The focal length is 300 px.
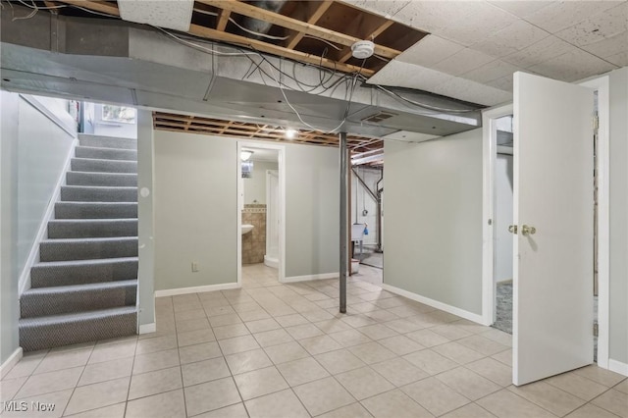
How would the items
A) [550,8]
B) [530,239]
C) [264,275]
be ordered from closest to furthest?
1. [550,8]
2. [530,239]
3. [264,275]

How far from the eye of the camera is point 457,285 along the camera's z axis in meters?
3.52

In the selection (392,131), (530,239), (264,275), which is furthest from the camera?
(264,275)

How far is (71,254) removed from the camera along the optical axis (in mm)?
3248

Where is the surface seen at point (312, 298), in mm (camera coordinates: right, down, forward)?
(-20, 1237, 4125)

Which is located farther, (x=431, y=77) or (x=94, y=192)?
(x=94, y=192)

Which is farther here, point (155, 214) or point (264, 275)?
point (264, 275)

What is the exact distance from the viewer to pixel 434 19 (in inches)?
69.6

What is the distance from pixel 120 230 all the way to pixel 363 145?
4234mm

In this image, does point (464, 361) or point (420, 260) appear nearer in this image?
point (464, 361)

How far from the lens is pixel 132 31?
178 centimetres

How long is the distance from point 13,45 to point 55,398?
2150mm

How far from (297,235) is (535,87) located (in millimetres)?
3752

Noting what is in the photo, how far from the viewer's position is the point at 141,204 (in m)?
2.98

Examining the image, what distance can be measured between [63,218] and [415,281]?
447 cm

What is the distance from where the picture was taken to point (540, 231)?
2172 millimetres

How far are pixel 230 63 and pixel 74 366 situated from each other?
260 centimetres

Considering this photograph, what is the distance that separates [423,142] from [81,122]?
561 centimetres

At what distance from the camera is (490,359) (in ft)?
8.16

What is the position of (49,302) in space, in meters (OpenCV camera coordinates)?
(-2.46, 0.87, 2.79)

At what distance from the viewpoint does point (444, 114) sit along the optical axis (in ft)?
9.86

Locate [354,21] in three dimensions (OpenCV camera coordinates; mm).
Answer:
(262, -1208, 1926)

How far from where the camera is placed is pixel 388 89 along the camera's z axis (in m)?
2.69
